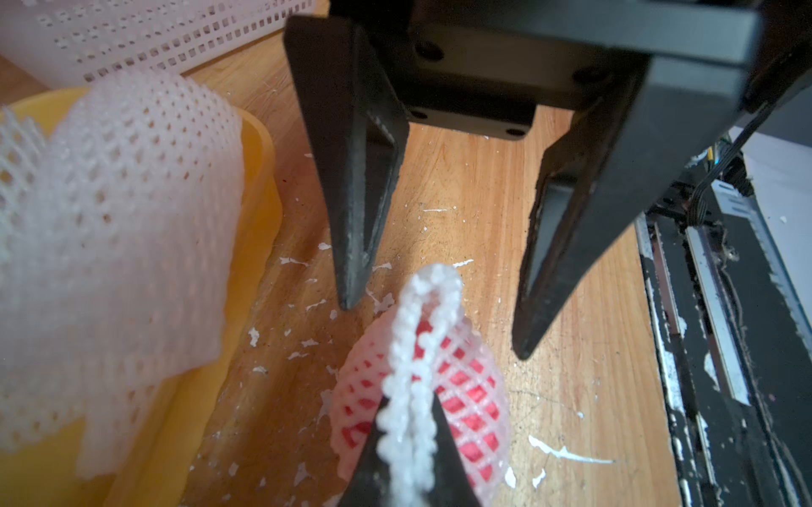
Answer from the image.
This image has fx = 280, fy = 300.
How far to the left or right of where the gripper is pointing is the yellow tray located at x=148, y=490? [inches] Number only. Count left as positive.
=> +4.4
